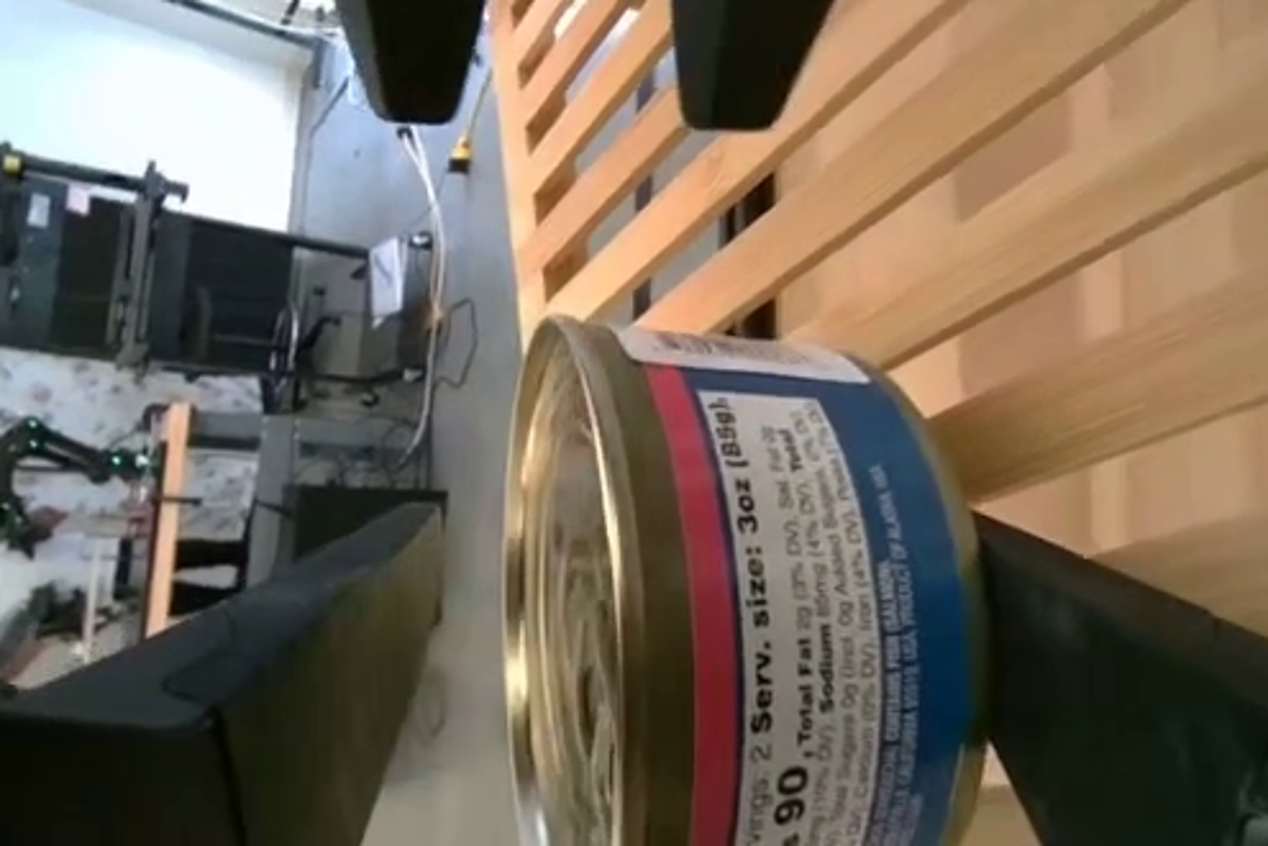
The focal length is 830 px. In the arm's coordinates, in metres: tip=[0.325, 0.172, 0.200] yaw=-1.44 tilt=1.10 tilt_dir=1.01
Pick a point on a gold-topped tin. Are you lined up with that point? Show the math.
Gold-topped tin: pixel (728, 596)
Where the gripper would land if it went straight down: (888, 548)
Error right in the image ~ 0.022 m (as if seen from straight overhead; perspective puts the point's pixel left of the landing spot)
Error up in the image ~ -0.008 m
Image right, in the arm's axes = (cos(yaw), sin(yaw)) = (cos(-1.44), sin(-1.44)) = (0.130, -0.991)
Image up, in the arm's axes = (-sin(yaw), cos(yaw)) = (0.991, 0.130)
Move = error right * image right + error up * image up = 0.022 * (0.130, -0.991) + (-0.008) * (0.991, 0.130) = (-0.005, -0.023) m
Goal = tip + move = (0.325, 0.172) + (-0.005, -0.023) = (0.320, 0.149) m
Distance to move = sqrt((-0.005)**2 + (-0.023)**2) = 0.024 m
Lined up (within 0.02 m)? 0.024 >= 0.02, so no
